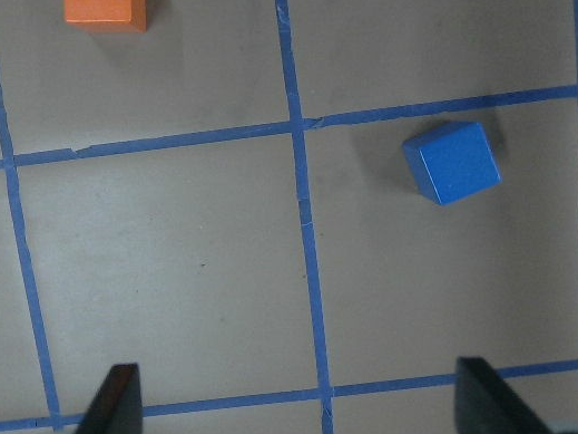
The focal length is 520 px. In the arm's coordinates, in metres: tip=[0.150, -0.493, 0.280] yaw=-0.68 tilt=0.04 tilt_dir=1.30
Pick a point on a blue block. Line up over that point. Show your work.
Blue block: pixel (450, 160)
Where the gripper would land: (277, 229)
Gap right in the image ≈ 0.128 m
Gap up in the image ≈ 0.058 m
Image right, in the arm's axes = (cos(yaw), sin(yaw)) = (cos(-0.68), sin(-0.68)) = (0.778, -0.629)
Image up, in the arm's axes = (-sin(yaw), cos(yaw)) = (0.629, 0.778)
Move = gap right × image right + gap up × image up = 0.128 × (0.778, -0.629) + 0.058 × (0.629, 0.778) = (0.136, -0.035) m
New position = tip + move = (0.150, -0.493) + (0.136, -0.035) = (0.286, -0.528) m
Distance to move = √(0.136² + (-0.035)²) = 0.140 m
Lined up before the move (within 0.02 m)? 0.140 ≥ 0.02, so no
